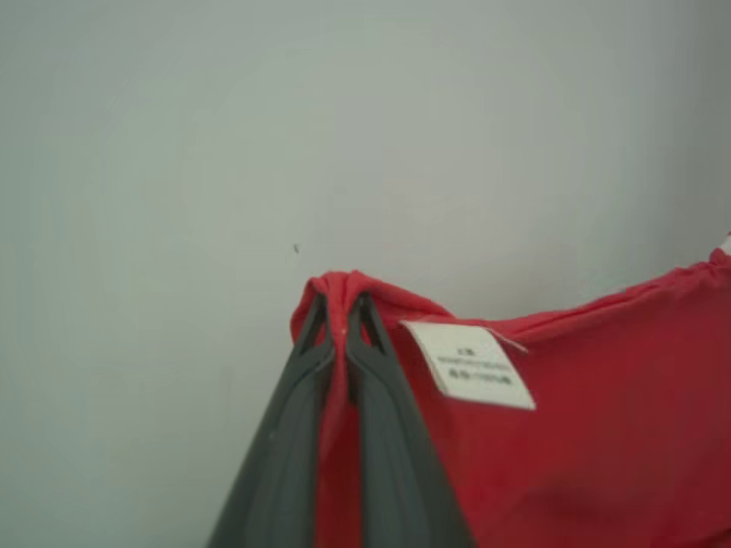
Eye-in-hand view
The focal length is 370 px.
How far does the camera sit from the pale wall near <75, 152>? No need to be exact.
230 mm
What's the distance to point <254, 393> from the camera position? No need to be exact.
333 mm
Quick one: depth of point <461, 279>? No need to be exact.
405 mm
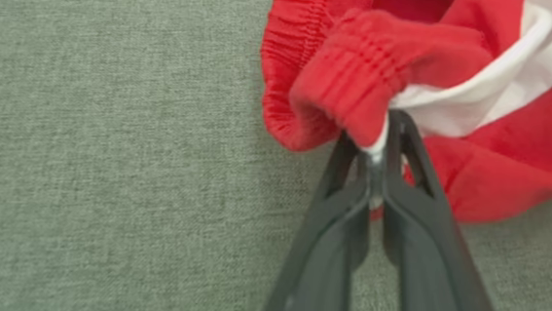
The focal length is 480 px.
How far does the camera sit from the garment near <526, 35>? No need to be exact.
105 mm
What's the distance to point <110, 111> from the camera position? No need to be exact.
175 mm
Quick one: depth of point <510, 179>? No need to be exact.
104 mm
